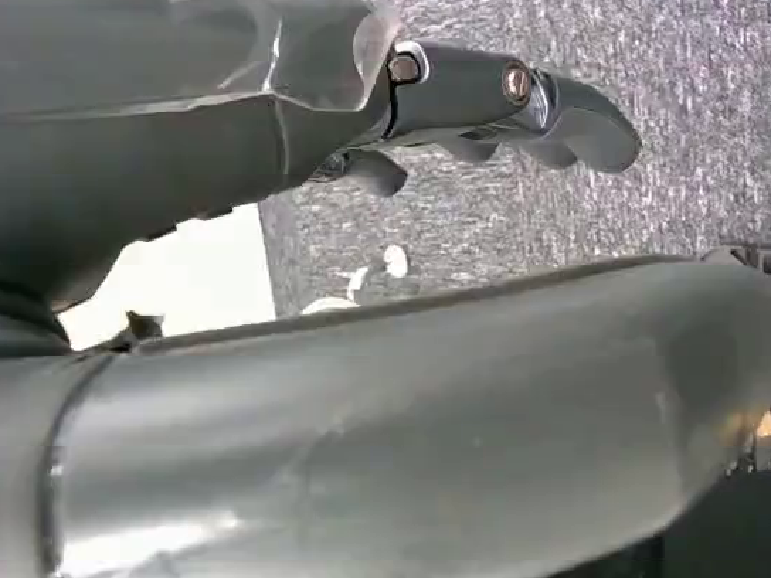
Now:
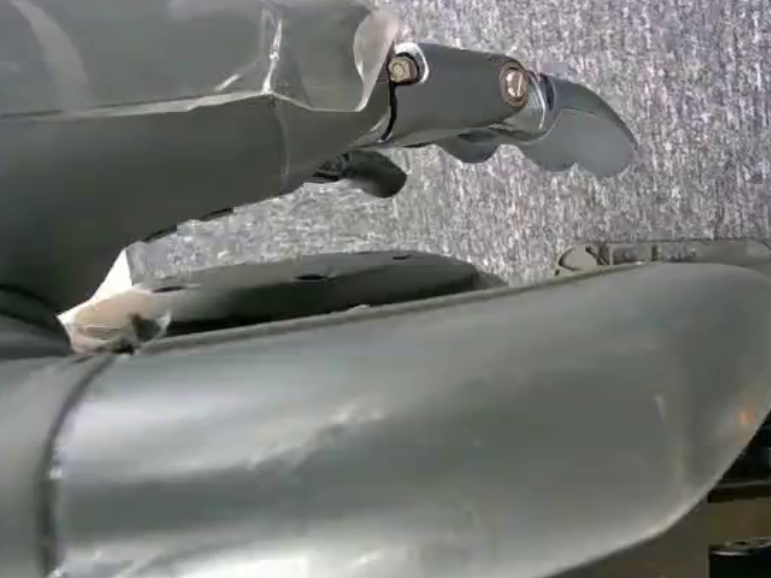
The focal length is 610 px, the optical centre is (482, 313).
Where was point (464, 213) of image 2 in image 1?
[594, 200]
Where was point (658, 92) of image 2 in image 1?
out of view
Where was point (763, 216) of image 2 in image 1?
out of view
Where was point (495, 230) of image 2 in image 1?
[627, 220]
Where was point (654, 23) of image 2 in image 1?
out of view
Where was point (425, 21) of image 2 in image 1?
out of view
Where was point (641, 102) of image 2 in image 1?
out of view
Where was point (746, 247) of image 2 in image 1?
out of view
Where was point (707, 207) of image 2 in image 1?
out of view
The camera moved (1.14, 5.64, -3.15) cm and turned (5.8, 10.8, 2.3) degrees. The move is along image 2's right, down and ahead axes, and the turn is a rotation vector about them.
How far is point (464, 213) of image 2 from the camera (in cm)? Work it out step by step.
Match in image 1: (594, 200)
Lens distortion: small
With the camera's turn undone = (594, 200) rotated by (-5.8, -10.8, -2.3) degrees = (474, 262)
Shift in y = 262 − 213 = 49 px
Pixels from centre = 262 − 313 = -51 px
Depth = (focal length × move down − pixels from centre × move ahead) ÷ shift = (610 × 5.64 − (-51) × (-3.15)) ÷ 49 = (3440.4 − 160.65) ÷ 49 = 3279.75 ÷ 49 = 66.9 cm
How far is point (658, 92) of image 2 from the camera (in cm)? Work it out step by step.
Match in image 1: out of view, so can't triangulate
Estimated depth ≈ 54.1 cm
